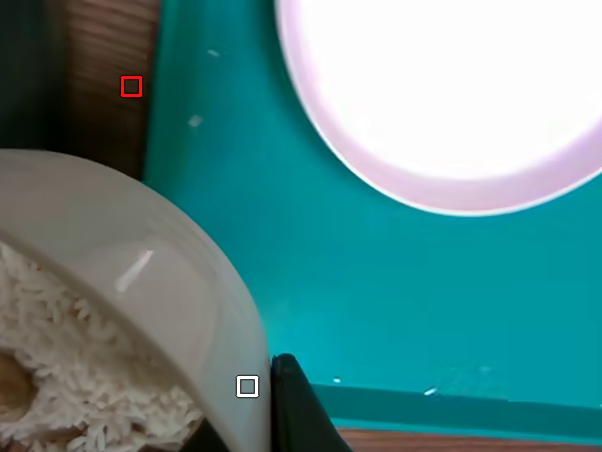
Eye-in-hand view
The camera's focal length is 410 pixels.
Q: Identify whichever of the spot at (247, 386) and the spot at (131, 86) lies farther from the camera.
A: the spot at (131, 86)
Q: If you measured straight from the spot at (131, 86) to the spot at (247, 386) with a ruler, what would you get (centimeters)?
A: 14.4 cm
